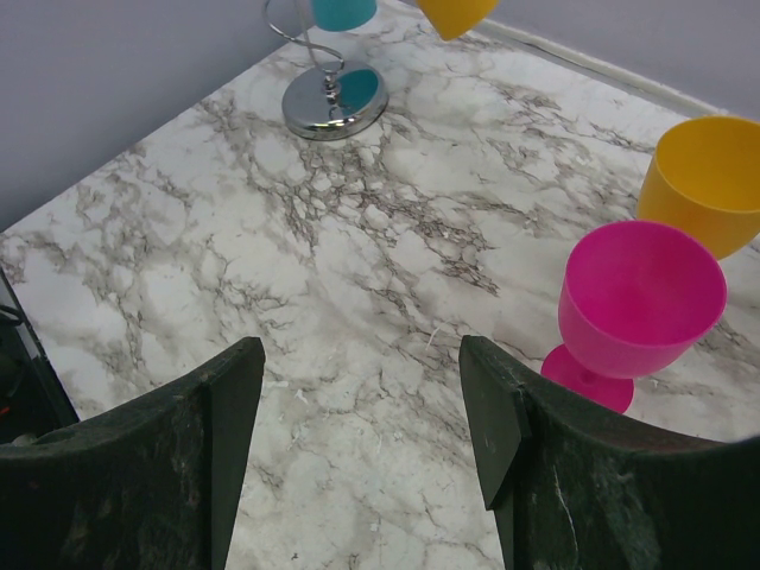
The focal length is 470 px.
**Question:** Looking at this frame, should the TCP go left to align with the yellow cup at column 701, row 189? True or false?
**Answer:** False

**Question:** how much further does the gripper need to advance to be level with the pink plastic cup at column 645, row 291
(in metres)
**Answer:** 0.111

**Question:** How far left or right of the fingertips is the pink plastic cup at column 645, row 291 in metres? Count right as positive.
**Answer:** 0.184

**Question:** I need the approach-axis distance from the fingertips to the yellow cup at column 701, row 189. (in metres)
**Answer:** 0.179

